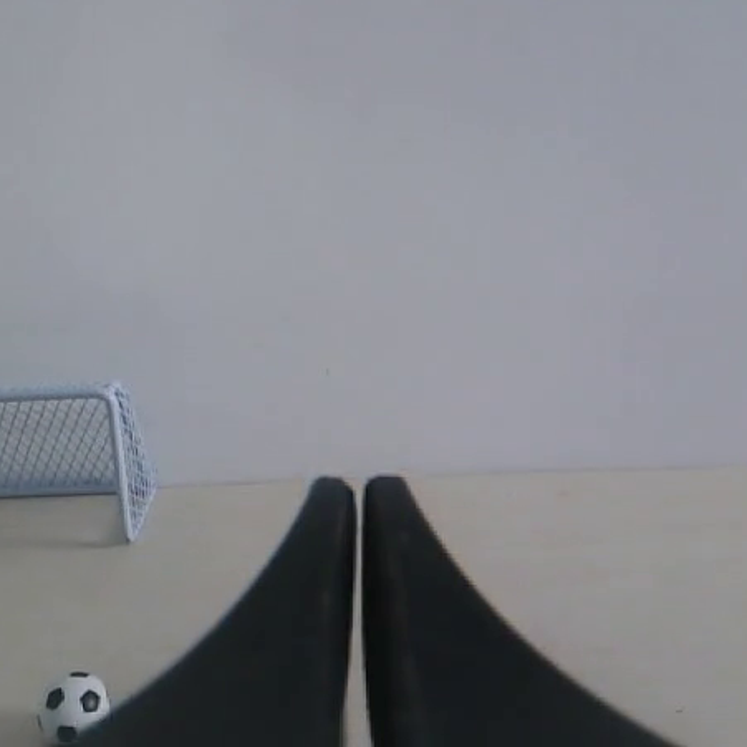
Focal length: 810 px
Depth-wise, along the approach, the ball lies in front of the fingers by 0.228 meters.
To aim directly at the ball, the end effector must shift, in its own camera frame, down.
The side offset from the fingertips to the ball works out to 0.147 meters left.
